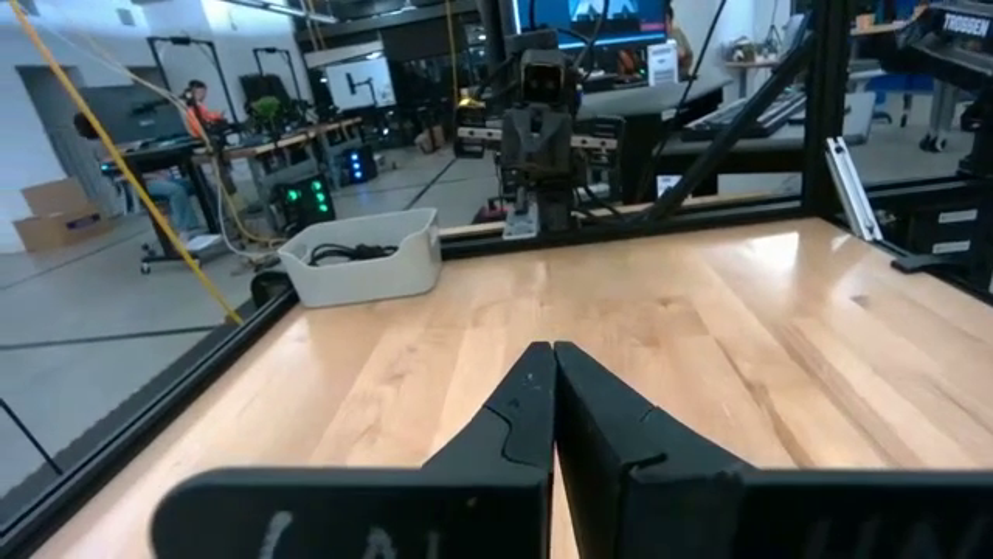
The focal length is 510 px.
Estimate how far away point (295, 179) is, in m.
4.776
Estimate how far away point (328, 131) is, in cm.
514.8
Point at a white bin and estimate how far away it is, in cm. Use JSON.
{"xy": [401, 274], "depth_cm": 62.8}
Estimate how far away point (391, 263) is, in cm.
62.0
